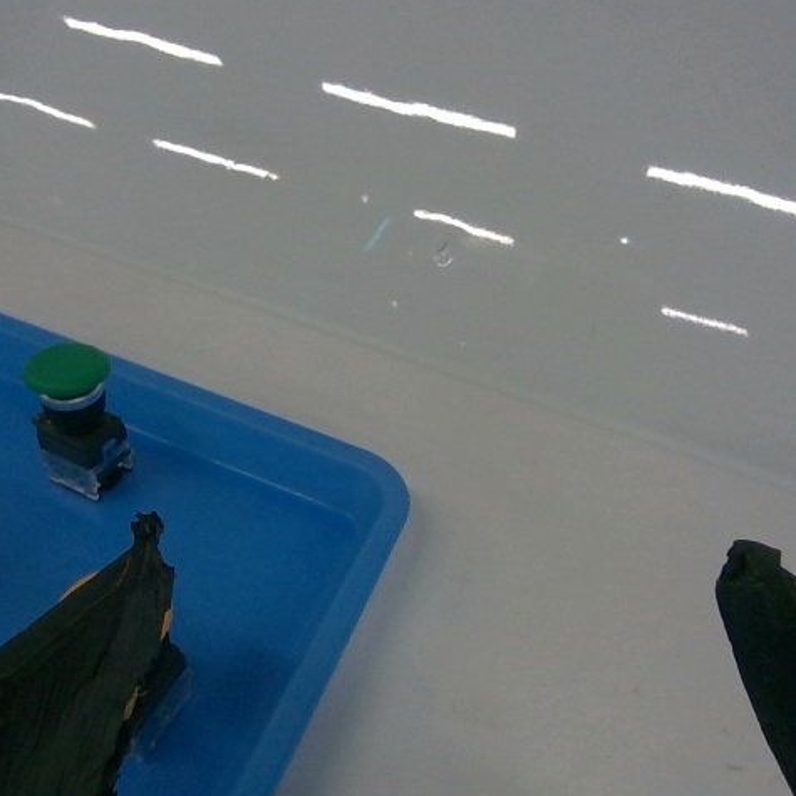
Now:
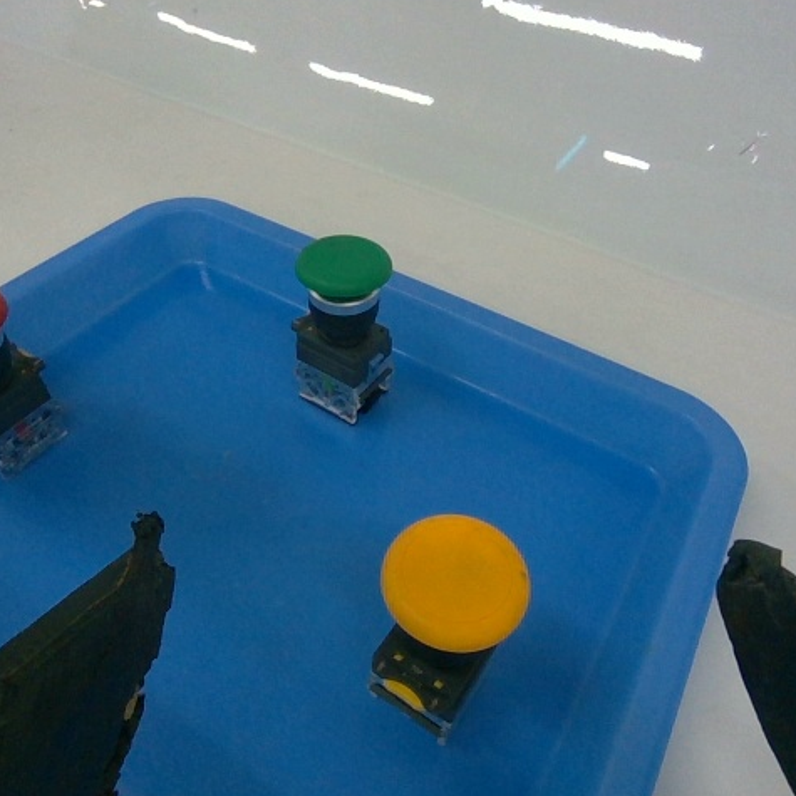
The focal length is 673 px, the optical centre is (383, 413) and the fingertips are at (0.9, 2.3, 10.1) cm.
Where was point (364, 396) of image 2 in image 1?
[104, 475]
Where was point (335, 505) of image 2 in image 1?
[74, 572]
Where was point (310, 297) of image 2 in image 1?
[40, 397]
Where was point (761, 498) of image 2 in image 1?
[440, 532]
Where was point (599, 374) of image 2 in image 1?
[302, 441]
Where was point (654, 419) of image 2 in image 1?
[346, 474]
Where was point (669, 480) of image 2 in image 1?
[360, 522]
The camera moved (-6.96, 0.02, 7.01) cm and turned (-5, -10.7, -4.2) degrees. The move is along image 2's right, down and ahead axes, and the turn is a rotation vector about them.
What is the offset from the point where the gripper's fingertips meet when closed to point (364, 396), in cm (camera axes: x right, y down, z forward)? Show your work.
Same point in image 1: (104, 475)
Lens distortion: small
Without the rotation = (104, 475) rotated by (5, 10.7, 4.2) degrees = (241, 399)
Parallax in x = 241 - 364 = -123 px
Pixels from centre = 241 - 383 = -142 px
Depth = (focal length * move right - pixels from centre * move ahead) / parallax = (673 * (-6.96) - (-142) * 7.01) / (-123) = (-4684.08 - (-995.42)) / (-123) = -3688.66 / (-123) = 30.0 cm
Right of the camera = (x - centre x) * depth / focal length = (364 - 383) * 30.0 / 673 = -0.8 cm
Down from the camera = (y - centre y) * depth / focal length = (396 - 413) * 30.0 / 673 = -0.8 cm
Offset = (right, down, depth) - fingertips = (-0.8, -0.8, 30.0) - (0.9, 2.3, 10.1) = (-1.7, -3.1, 19.9) cm
Would the fingertips close on that exact spot? no
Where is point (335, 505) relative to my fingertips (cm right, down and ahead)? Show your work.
Same point in image 1: (74, 572)
Lens distortion: small
Without the rotation = (74, 572) rotated by (5, 10.7, 4.2) degrees = (211, 486)
Parallax in x = 211 - 335 = -124 px
Pixels from centre = 211 - 383 = -172 px
Depth = (focal length * move right - pixels from centre * move ahead) / parallax = (673 * (-6.96) - (-172) * 7.01) / (-124) = (-4684.08 - (-1205.72)) / (-124) = -3478.36 / (-124) = 28.1 cm
Right of the camera = (x - centre x) * depth / focal length = (335 - 383) * 28.1 / 673 = -2.0 cm
Down from the camera = (y - centre y) * depth / focal length = (505 - 413) * 28.1 / 673 = 3.8 cm
Offset = (right, down, depth) - fingertips = (-2.0, 3.8, 28.1) - (0.9, 2.3, 10.1) = (-2.9, 1.5, 18.0) cm
Would the fingertips close on that exact spot? no
